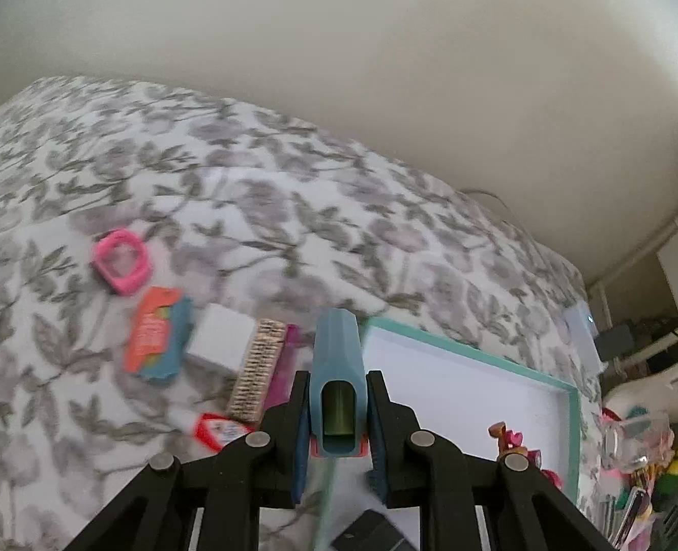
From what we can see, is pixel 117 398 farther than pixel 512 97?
No

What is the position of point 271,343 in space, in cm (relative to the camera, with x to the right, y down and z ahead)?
(-5.0, 5.0, 22.5)

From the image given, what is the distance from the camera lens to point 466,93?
1.205 feet

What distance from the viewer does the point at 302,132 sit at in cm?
40.6

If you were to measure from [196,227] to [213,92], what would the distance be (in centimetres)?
31.9

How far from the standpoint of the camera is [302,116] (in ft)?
1.448

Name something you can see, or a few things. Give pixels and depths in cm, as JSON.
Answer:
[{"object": "teal tray", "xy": [571, 440], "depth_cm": 25.4}]

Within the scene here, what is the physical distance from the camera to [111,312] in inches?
8.12

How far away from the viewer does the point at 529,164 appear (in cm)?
41.5

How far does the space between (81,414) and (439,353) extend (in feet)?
1.013

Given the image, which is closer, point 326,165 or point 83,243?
point 83,243

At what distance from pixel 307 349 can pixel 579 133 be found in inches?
19.79

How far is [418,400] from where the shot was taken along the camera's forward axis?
248 mm

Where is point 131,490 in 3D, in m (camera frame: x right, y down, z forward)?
(-0.049, 0.049, 0.048)

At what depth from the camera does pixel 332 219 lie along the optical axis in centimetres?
33.0

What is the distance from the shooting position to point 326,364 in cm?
9.9

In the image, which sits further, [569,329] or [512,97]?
[569,329]

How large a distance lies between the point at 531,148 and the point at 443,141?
0.145m
